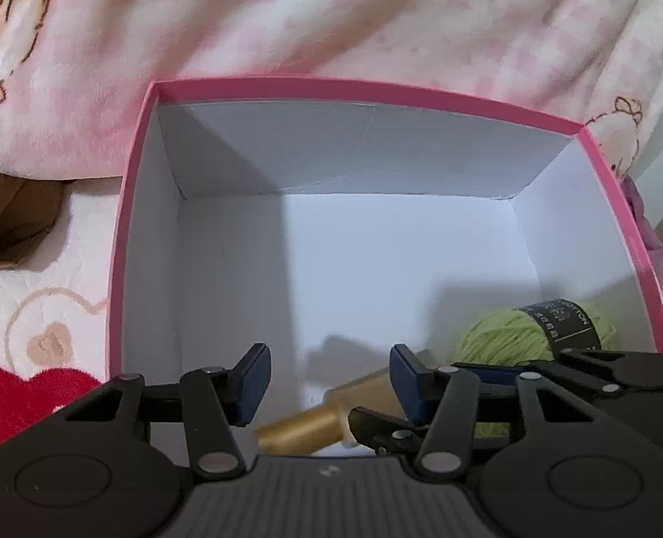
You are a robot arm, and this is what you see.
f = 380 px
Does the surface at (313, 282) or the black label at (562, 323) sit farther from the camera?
the surface at (313, 282)
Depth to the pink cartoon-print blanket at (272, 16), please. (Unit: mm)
171 millimeters
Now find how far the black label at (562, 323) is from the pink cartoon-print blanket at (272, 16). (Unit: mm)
241 millimeters
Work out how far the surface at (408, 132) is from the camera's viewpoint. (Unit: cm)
22.2 centimeters
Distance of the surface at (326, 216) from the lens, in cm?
27.1 centimeters
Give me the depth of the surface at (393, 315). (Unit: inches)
9.9 inches
